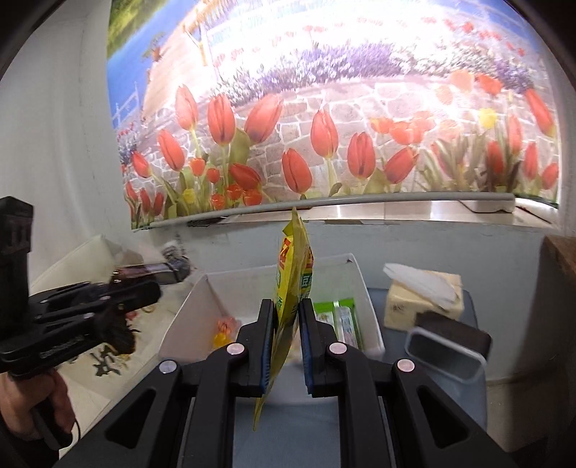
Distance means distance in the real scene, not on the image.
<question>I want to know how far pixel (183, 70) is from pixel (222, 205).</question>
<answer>402mm.</answer>
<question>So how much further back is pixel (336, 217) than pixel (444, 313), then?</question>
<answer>248mm.</answer>
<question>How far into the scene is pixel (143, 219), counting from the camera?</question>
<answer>712mm.</answer>
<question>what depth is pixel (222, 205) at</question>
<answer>567mm.</answer>
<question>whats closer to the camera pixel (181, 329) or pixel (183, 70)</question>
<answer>Pixel (181, 329).</answer>
